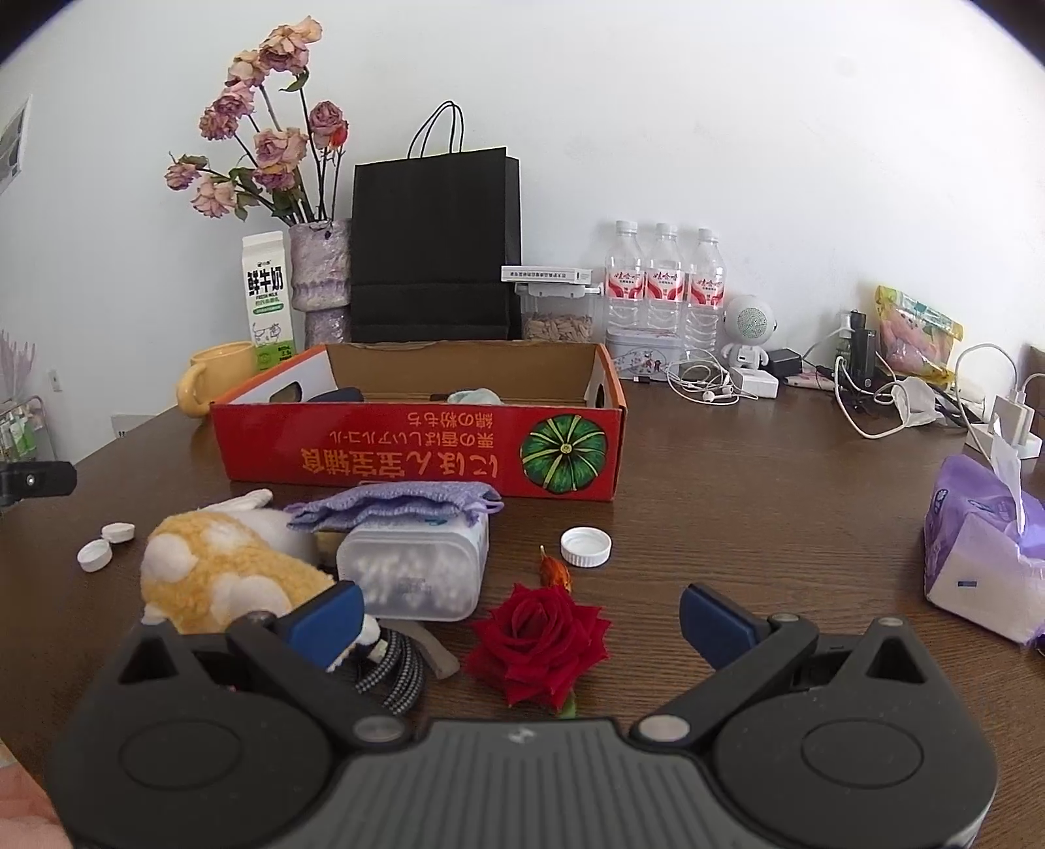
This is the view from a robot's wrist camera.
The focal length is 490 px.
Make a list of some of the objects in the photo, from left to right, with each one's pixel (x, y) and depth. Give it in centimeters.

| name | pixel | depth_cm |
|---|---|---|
| yellow plush toy | [202, 571] | 15.3 |
| yellow mug | [212, 371] | 50.4 |
| white milk carton | [266, 273] | 64.3 |
| flower vase | [320, 251] | 65.9 |
| purple cloth | [343, 511] | 22.5 |
| clear plastic container | [403, 567] | 20.1 |
| black paper bag | [432, 236] | 63.9 |
| red rose | [535, 646] | 18.4 |
| red cardboard box | [539, 419] | 32.0 |
| clear plastic container | [564, 312] | 64.6 |
| white bottle cap | [586, 547] | 28.3 |
| clear water bottle | [625, 278] | 67.8 |
| clear water bottle | [665, 286] | 66.8 |
| clear water bottle | [706, 274] | 65.7 |

